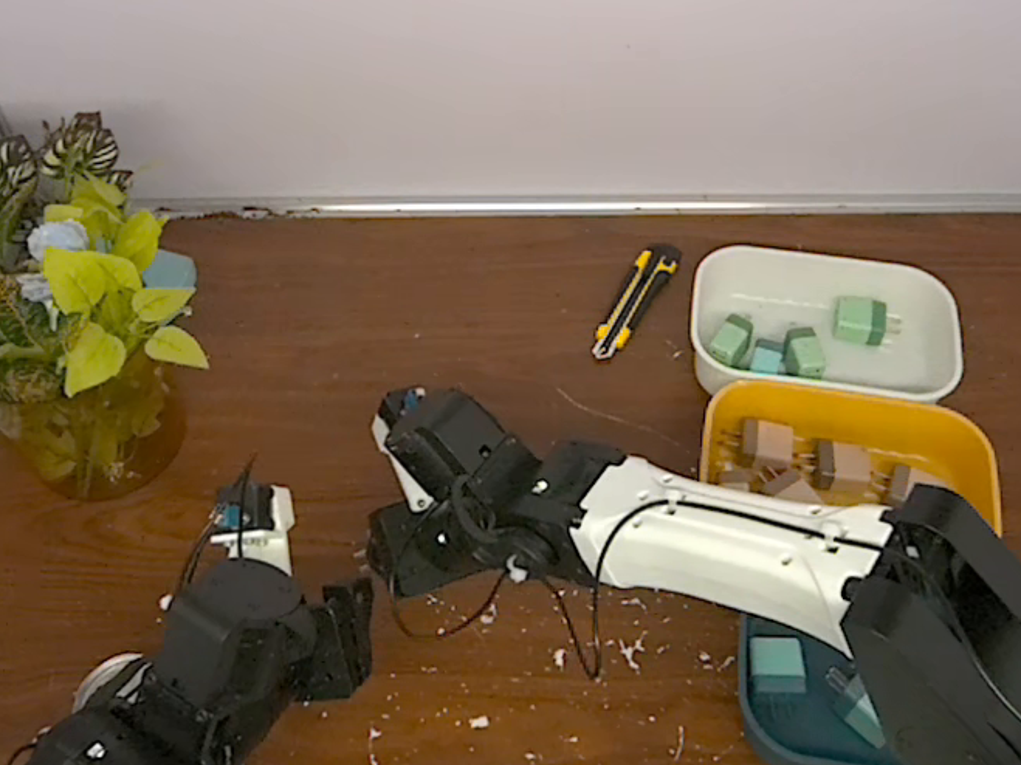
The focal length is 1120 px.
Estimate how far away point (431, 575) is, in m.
0.811
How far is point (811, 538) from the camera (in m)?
0.558
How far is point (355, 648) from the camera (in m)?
0.733
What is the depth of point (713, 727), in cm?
87.5
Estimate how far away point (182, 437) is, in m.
1.057
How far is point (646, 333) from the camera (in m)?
1.131
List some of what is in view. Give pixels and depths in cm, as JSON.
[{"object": "artificial plant in amber vase", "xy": [59, 296], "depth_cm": 81.9}, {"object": "white storage box", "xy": [811, 319], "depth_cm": 111.1}]
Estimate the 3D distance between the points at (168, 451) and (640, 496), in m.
0.568
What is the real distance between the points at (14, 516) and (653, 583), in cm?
63.8
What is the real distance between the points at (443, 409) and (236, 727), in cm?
22.0
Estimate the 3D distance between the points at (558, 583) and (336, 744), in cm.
30.5
